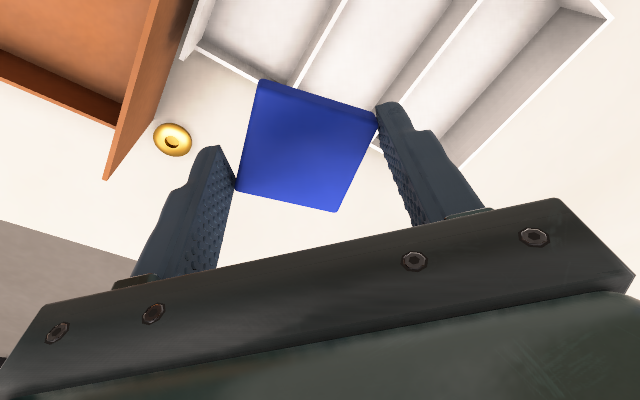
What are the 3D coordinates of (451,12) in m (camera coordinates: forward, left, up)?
(0.234, -0.092, 0.131)

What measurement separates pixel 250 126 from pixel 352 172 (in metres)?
0.05

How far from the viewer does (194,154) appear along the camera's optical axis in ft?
1.01

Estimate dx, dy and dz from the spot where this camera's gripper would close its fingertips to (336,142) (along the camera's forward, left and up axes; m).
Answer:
(-0.013, -0.015, -0.001)

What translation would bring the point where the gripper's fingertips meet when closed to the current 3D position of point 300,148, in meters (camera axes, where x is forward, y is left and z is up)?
(-0.012, 0.000, -0.004)

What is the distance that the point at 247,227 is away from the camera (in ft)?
1.20

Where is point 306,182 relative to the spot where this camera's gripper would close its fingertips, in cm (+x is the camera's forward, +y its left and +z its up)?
(-0.1, -0.2, -1.7)

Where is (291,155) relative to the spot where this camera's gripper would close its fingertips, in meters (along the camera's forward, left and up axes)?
(-0.010, 0.004, -0.006)

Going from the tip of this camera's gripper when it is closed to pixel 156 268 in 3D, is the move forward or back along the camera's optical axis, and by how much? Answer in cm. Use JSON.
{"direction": "back", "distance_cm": 5.7}

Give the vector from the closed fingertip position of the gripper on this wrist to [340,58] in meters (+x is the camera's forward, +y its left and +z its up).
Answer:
(0.109, -0.024, 0.084)

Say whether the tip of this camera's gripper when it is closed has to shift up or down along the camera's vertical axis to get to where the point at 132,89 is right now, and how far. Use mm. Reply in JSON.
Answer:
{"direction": "up", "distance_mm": 34}

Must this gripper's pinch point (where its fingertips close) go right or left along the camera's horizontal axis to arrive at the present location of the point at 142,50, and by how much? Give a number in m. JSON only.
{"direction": "left", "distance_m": 0.080}

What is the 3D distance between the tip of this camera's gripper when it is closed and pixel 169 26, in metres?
0.12

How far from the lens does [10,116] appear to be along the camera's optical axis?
27.5 centimetres

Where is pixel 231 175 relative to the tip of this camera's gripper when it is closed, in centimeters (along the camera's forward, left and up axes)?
(0.2, 3.2, -1.4)

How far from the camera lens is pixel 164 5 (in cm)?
16.7

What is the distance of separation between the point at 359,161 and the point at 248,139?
47mm

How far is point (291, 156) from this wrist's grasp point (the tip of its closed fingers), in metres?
0.01

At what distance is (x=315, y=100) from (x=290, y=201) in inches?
1.90

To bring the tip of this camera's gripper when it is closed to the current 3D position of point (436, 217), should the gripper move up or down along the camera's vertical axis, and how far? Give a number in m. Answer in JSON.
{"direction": "down", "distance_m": 0.029}
